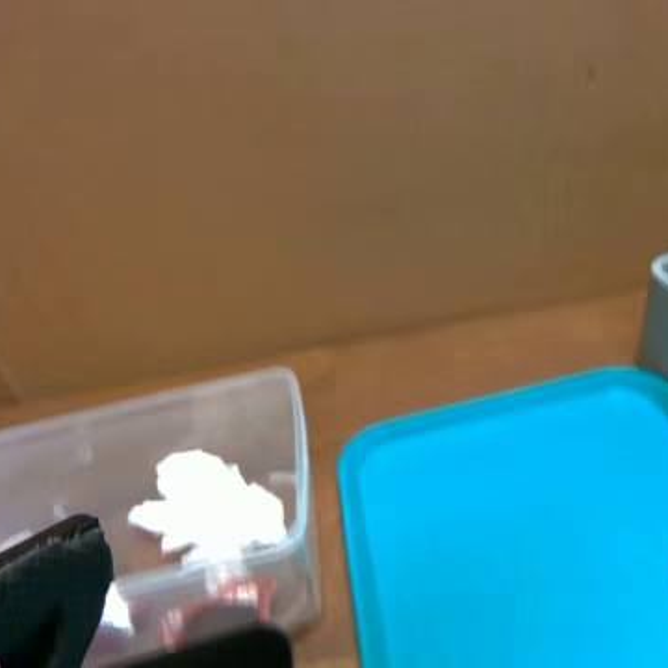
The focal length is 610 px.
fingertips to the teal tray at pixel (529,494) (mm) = 402
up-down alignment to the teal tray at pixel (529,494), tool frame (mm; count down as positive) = 247
